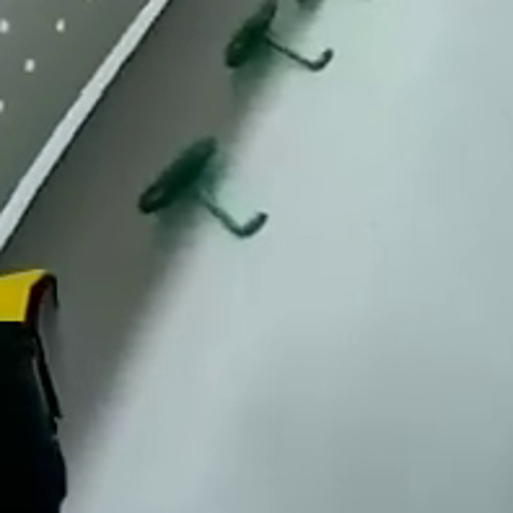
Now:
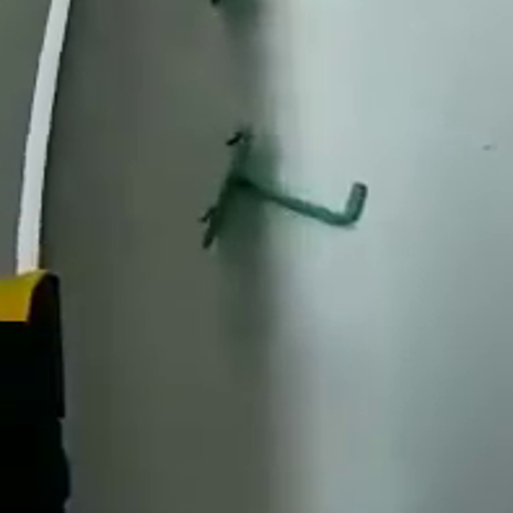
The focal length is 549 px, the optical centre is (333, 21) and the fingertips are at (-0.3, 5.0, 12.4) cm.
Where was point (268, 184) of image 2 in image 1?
[207, 192]
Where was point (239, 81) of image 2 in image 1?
[223, 121]
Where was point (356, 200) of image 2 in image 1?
[254, 223]
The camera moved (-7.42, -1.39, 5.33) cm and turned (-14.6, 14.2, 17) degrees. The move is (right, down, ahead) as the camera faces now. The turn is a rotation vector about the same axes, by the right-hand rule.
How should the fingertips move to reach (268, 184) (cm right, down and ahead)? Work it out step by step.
Same point in image 1: (207, 192)
Lens distortion: noticeable, but triangulation still works here
With the camera's turn undone = (207, 192) rotated by (14.6, -14.2, -17) degrees = (104, 106)
Disparity in x = 104 - 268 = -164 px
Pixels from centre = 104 - 333 = -229 px
Depth = (focal length * move right - pixels from centre * move ahead) / disparity = (549 * (-7.42) - (-229) * 5.33) / (-164) = (-4073.58 - (-1220.57)) / (-164) = -2853.01 / (-164) = 17.4 cm
Right of the camera = (x - centre x) * depth / focal length = (268 - 333) * 17.4 / 549 = -2.1 cm
Down from the camera = (y - centre y) * depth / focal length = (184 - 21) * 17.4 / 549 = 5.2 cm
From the fingertips = (right, down, depth) - fingertips = (-2.1, 5.2, 17.4) - (-0.3, 5.0, 12.4) = (-1.8, 0.2, 5.0) cm
Would the fingertips close on that exact spot? no
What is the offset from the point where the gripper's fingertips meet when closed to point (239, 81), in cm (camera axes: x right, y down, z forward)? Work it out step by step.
Same point in image 1: (223, 121)
Lens distortion: small
With the camera's turn undone = (223, 121) rotated by (14.6, -14.2, -17) degrees = (93, 34)
Disparity in x = 93 - 239 = -146 px
Pixels from centre = 93 - 333 = -240 px
Depth = (focal length * move right - pixels from centre * move ahead) / disparity = (549 * (-7.42) - (-240) * 5.33) / (-146) = (-4073.58 - (-1279.2)) / (-146) = -2794.38 / (-146) = 19.1 cm
Right of the camera = (x - centre x) * depth / focal length = (239 - 333) * 19.1 / 549 = -3.3 cm
Down from the camera = (y - centre y) * depth / focal length = (81 - 21) * 19.1 / 549 = 2.1 cm
From the fingertips = (right, down, depth) - fingertips = (-3.3, 2.1, 19.1) - (-0.3, 5.0, 12.4) = (-3.0, -2.9, 6.7) cm
Would the fingertips close on that exact spot? no
